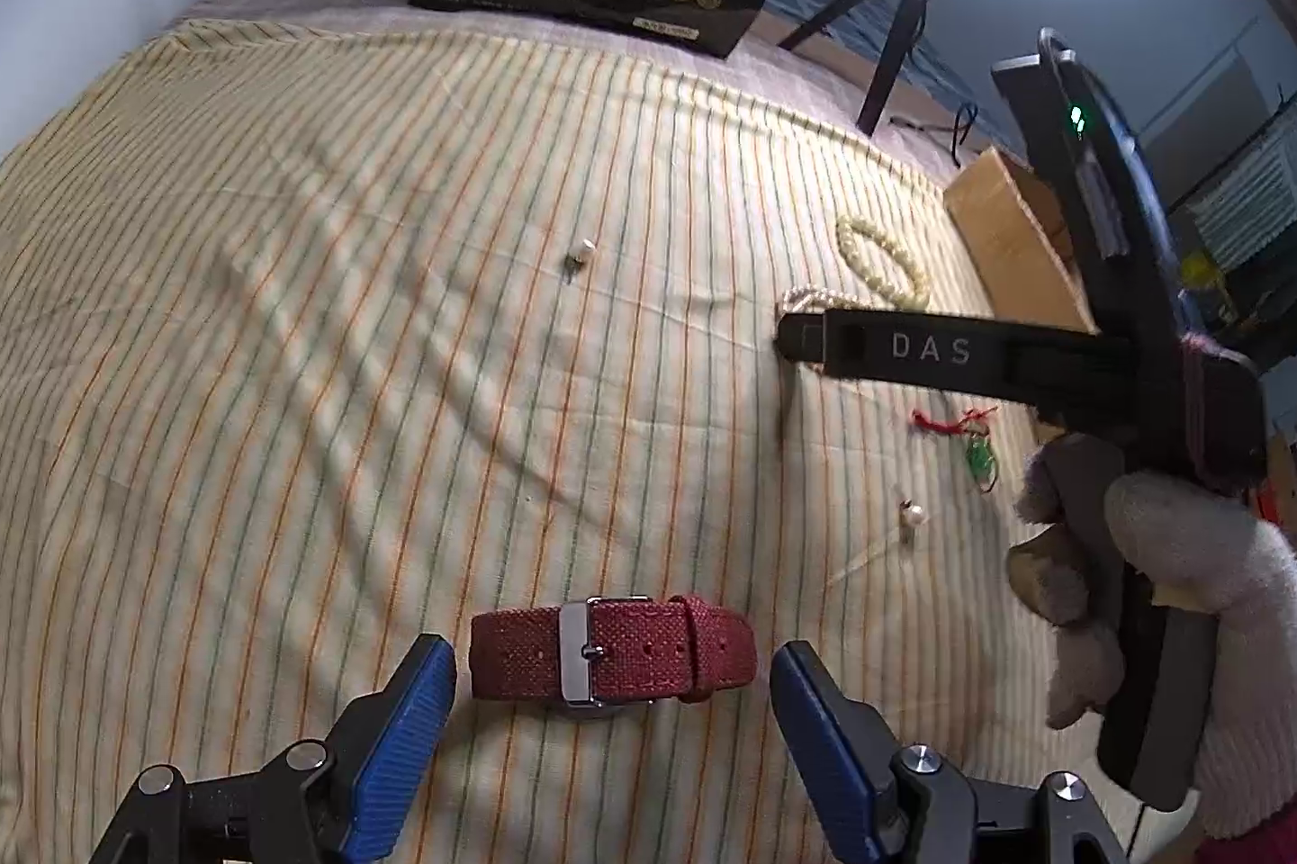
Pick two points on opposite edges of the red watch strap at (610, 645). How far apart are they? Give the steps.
True span ≈ 2.0 cm
Opposite edges: (604, 597), (618, 704)
Span in the image = sqrt((618 - 604)^2 + (704 - 597)^2) = 108 px
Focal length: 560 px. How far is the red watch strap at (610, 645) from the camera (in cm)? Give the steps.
Distance from the camera = focal length * true span / span in the image = 560 * 2.0 / 108 = 10.4 cm
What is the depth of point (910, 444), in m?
0.205
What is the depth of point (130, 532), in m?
0.116
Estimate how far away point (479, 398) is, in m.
0.159
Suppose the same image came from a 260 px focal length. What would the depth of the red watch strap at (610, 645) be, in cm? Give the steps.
Distance from the camera = focal length * true span / span in the image = 260 * 2.0 / 108 = 4.8 cm
